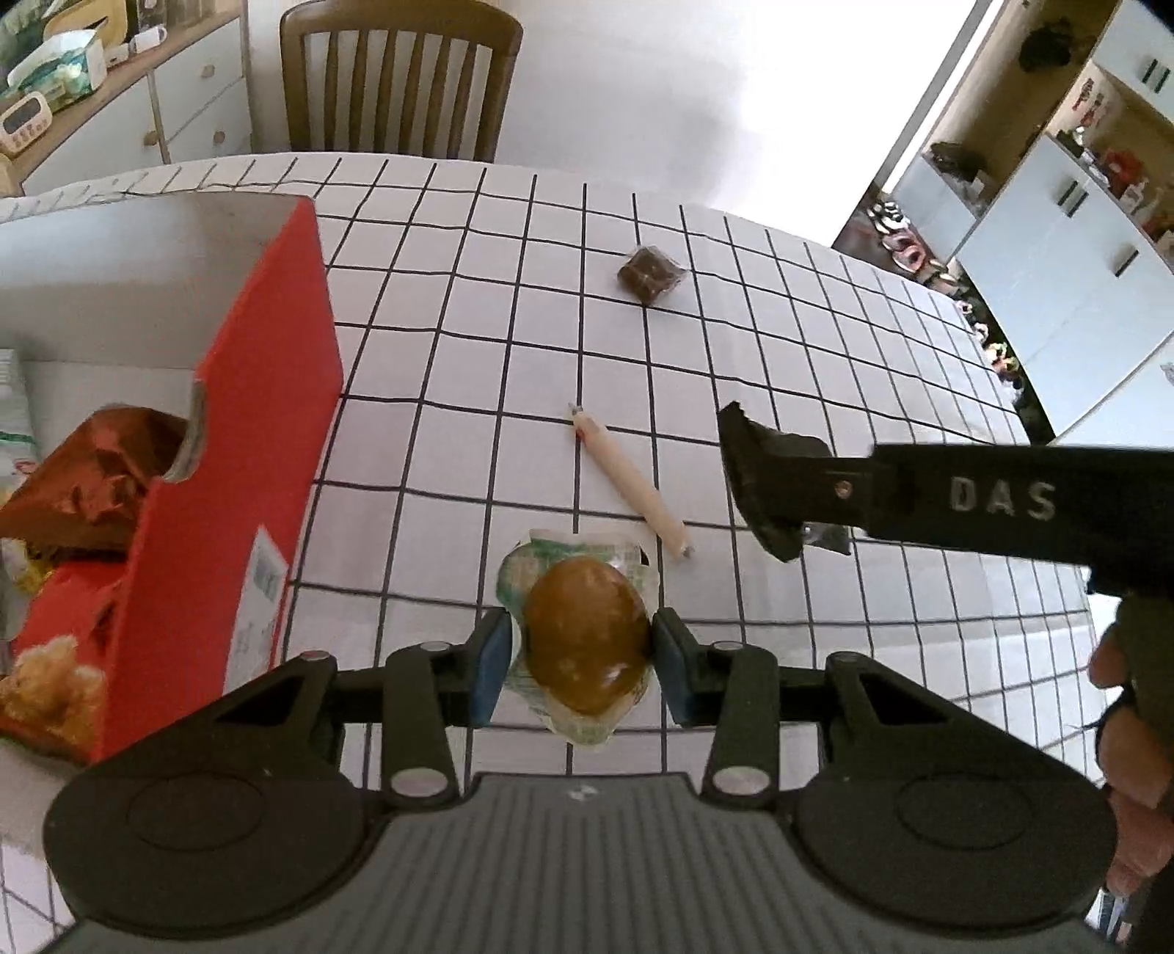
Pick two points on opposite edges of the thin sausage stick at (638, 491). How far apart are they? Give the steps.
Real size ~ 8.4 cm
Endpoints: (572, 408), (690, 556)
Size in the image = sqrt((690 - 572)**2 + (556 - 408)**2) = 189 px
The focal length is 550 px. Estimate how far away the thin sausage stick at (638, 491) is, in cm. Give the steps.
Depth = focal length * real size / size in the image = 550 * 8.4 / 189 = 24.4 cm
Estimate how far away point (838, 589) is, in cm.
24.3
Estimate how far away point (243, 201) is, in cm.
14.6
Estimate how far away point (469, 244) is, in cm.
29.9
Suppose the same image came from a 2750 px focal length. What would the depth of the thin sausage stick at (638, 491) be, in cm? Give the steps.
Depth = focal length * real size / size in the image = 2750 * 8.4 / 189 = 122.2 cm
